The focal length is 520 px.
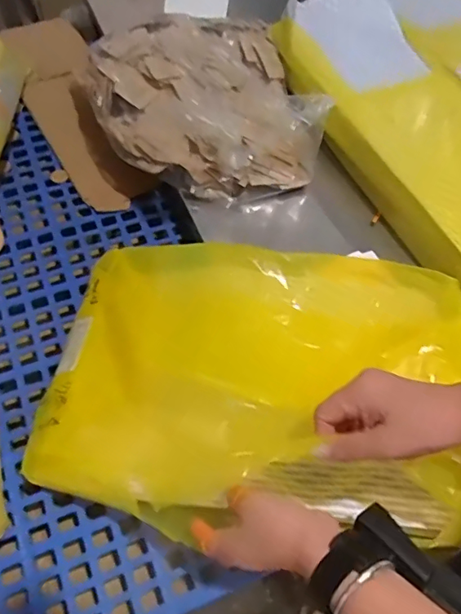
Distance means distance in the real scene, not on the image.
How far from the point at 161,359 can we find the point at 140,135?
36.6 cm

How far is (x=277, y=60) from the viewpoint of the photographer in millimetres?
854

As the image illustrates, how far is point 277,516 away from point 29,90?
2.888 ft

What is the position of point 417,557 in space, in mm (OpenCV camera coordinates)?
(152, 204, 420)

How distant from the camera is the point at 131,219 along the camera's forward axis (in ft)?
2.645

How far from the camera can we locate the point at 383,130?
30.01 inches

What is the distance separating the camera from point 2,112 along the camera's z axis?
0.798 m

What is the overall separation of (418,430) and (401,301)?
27.1cm

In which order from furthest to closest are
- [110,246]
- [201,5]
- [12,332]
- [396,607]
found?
[201,5], [110,246], [12,332], [396,607]

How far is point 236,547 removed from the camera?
441mm

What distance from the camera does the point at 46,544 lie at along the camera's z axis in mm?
583

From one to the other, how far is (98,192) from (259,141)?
0.900ft

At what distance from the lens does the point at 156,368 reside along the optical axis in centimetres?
54.8

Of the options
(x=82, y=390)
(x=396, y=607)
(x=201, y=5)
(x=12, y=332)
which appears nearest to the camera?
(x=396, y=607)

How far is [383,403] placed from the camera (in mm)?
401

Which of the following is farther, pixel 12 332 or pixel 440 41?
pixel 440 41

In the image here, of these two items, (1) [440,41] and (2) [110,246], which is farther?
(1) [440,41]

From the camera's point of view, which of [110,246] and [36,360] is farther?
[110,246]

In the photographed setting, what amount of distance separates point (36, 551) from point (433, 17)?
1276 mm

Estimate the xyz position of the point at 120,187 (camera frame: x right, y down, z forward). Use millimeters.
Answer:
(-178, -194, 832)

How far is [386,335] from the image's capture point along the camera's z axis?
1.958 feet

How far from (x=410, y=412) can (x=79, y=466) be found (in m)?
0.322

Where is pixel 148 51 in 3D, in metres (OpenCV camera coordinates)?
(-0.125, -0.391, 0.787)
